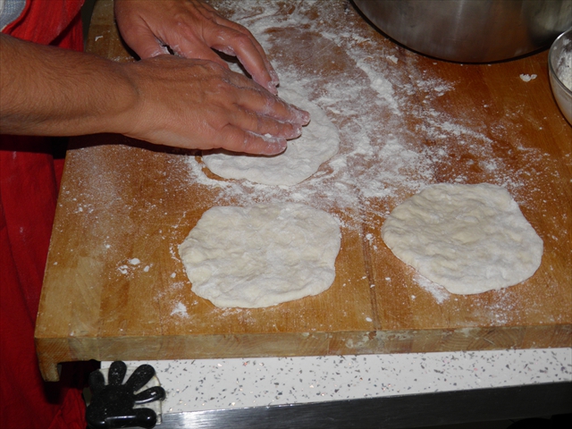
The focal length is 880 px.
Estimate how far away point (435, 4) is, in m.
1.002
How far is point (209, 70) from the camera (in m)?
0.953
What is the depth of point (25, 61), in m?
0.811
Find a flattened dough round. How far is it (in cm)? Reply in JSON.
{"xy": [464, 237], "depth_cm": 91.5}
